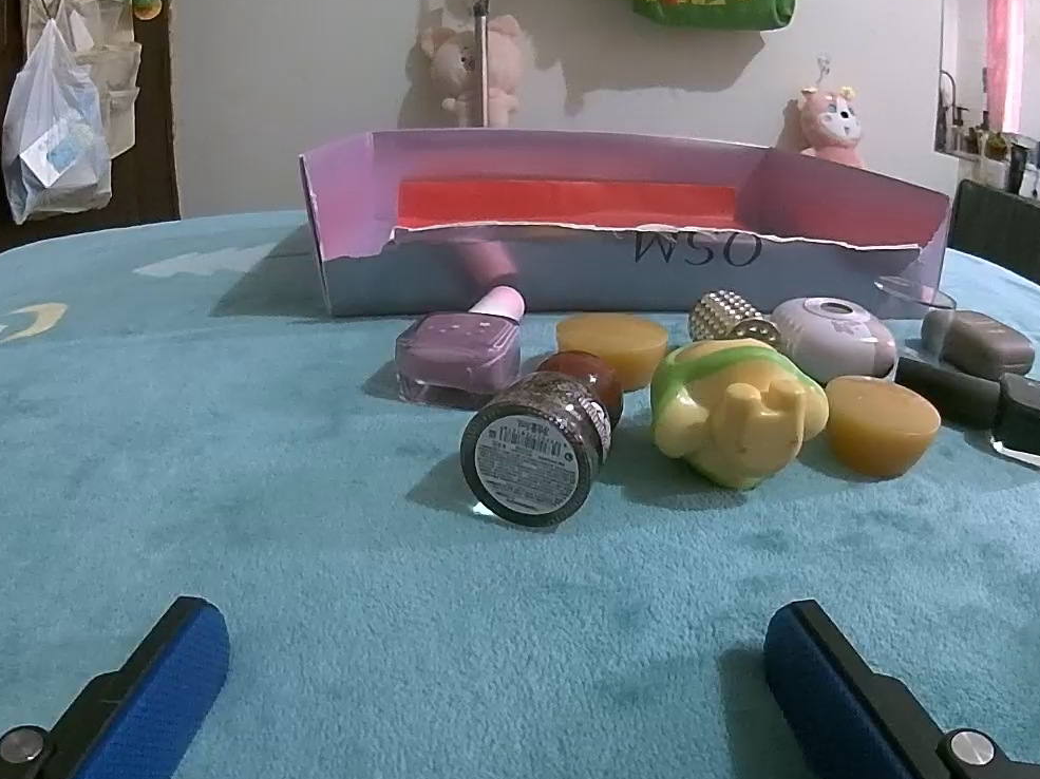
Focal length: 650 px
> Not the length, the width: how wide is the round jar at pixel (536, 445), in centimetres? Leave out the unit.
3
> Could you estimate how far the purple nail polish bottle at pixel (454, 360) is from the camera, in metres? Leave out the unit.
0.20
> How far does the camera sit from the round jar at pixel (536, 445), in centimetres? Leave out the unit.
14
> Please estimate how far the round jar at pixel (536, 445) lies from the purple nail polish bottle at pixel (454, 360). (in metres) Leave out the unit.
0.06
